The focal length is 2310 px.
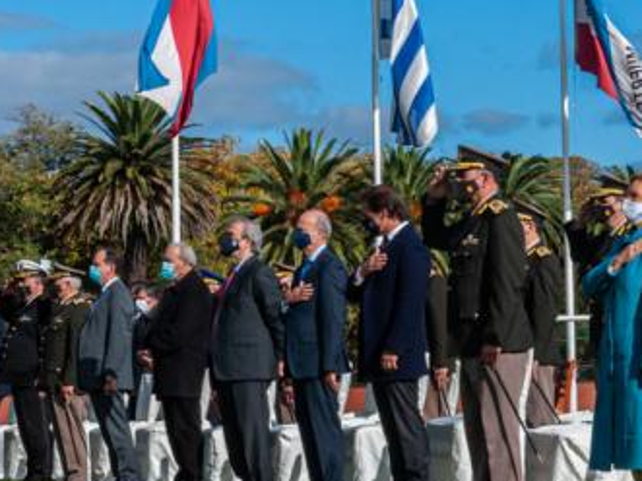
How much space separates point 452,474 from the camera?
1588 centimetres

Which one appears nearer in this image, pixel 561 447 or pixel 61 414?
pixel 561 447

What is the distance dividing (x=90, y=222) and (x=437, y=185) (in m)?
60.6

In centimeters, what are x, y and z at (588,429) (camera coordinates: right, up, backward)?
(165, -117, -1424)

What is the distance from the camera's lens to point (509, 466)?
1397 cm

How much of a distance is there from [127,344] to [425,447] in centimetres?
553

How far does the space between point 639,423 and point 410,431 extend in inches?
134

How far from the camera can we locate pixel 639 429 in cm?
1228

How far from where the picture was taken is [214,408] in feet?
73.0

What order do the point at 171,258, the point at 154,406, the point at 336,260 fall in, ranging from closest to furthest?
the point at 336,260 < the point at 171,258 < the point at 154,406

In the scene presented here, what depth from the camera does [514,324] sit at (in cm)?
1393

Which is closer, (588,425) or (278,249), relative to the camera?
(588,425)

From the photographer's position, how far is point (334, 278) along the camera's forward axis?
55.4ft

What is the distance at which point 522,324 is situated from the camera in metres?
14.0

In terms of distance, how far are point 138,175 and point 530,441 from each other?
6132 cm

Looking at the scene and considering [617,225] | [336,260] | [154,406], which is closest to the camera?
[617,225]

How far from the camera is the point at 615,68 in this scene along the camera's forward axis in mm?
28298

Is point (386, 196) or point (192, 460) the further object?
point (192, 460)

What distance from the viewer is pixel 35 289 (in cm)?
2330

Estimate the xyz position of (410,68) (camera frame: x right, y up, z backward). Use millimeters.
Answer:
(1042, 2005, -26993)

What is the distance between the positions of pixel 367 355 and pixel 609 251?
227 centimetres

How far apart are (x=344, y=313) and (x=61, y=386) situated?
232 inches

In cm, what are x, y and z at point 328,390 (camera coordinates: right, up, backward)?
(6, -110, -1693)
